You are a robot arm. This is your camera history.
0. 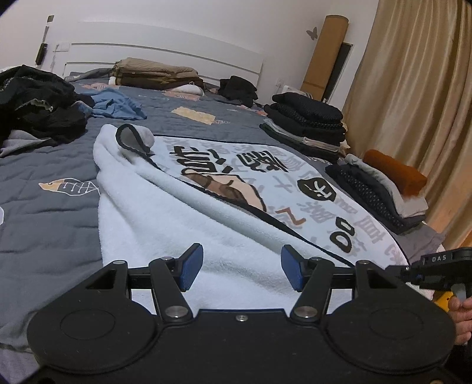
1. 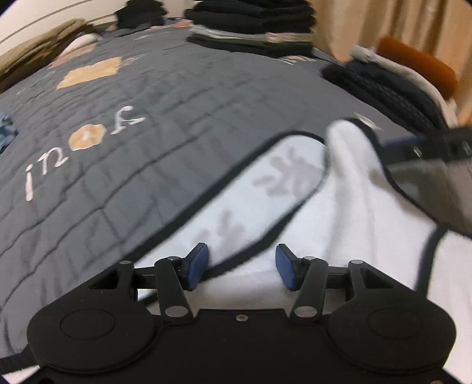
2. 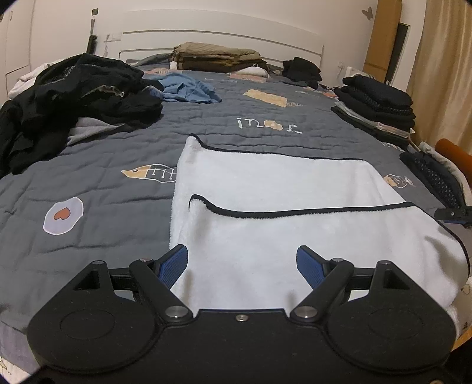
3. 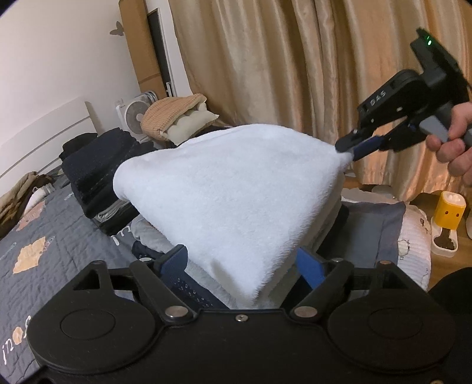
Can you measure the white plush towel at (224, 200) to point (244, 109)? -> 44.4 in
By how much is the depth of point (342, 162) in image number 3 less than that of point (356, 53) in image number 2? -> 56.6 in
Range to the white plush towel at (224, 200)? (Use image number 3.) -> 7.7 in
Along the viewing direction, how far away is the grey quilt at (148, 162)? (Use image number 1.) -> 8.6 in
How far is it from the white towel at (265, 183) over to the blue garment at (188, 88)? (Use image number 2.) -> 23.3 in
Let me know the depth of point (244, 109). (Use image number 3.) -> 47.6 in
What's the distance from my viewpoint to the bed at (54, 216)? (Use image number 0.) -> 8.7 in
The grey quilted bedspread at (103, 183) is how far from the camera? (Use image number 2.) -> 11.4 in
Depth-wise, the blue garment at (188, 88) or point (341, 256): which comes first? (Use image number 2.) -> Point (341, 256)
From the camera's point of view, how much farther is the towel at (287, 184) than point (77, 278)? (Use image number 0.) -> 14.0 in
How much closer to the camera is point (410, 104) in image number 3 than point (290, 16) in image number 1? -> 11.4 in
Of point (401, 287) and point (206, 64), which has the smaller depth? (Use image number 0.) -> Point (401, 287)
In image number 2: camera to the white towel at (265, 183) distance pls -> 12.1 in
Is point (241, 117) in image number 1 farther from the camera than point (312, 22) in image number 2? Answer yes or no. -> No
